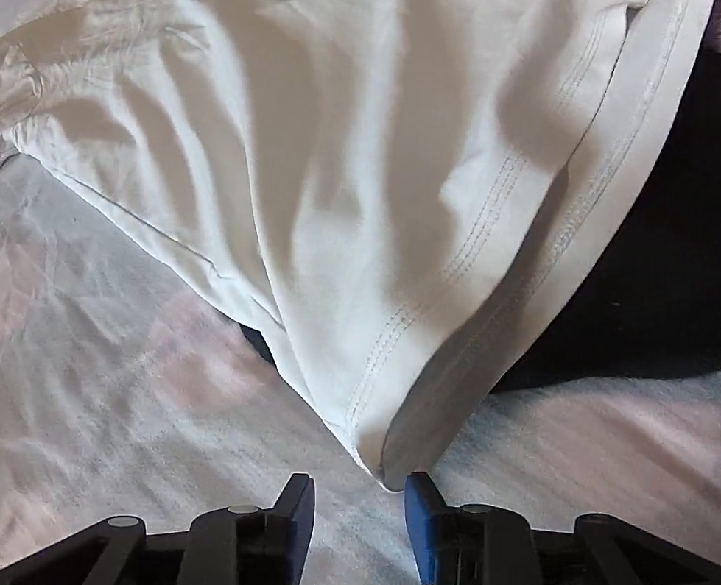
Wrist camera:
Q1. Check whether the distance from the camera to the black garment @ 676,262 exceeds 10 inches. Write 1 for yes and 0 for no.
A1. 0

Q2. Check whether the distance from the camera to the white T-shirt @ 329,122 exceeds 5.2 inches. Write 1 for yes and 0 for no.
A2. 1

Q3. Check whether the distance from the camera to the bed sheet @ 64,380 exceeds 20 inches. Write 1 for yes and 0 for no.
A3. 0

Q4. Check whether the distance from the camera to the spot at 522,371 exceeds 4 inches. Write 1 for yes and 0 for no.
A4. 1

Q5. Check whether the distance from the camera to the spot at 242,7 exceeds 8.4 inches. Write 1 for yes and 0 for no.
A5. 1

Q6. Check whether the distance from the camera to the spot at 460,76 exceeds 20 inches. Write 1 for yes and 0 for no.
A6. 0

